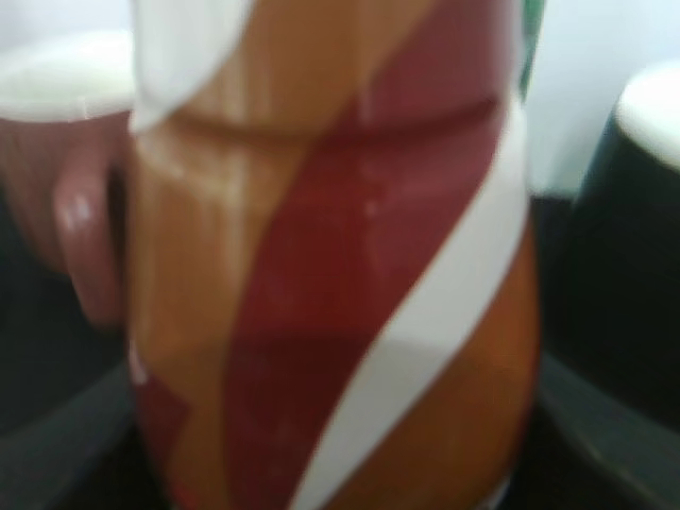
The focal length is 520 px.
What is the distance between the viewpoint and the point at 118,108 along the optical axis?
207 mm

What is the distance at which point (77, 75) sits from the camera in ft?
0.848

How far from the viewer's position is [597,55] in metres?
0.298

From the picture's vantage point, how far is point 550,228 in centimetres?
28.2

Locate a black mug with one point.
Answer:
(628, 256)

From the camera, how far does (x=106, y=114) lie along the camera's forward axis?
0.205 metres

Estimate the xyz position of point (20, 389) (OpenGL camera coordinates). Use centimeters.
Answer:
(-12.7, -6.1, -20.8)

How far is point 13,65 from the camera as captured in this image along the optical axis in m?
0.239

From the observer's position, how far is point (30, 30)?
0.332 metres

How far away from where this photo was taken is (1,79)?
0.755 ft
